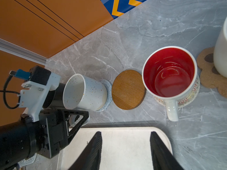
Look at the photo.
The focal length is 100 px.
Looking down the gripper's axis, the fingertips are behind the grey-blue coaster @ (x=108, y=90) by 20.8 centimetres.
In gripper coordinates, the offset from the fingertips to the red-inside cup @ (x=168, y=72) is 9.9 centimetres to the right, 0.3 centimetres up and 14.7 centimetres forward.
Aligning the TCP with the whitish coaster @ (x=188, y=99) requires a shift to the right.
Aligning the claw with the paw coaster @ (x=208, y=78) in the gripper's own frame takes 16.6 centimetres to the right and 0.5 centimetres up.
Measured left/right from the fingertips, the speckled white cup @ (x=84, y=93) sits 9.9 centimetres to the left.
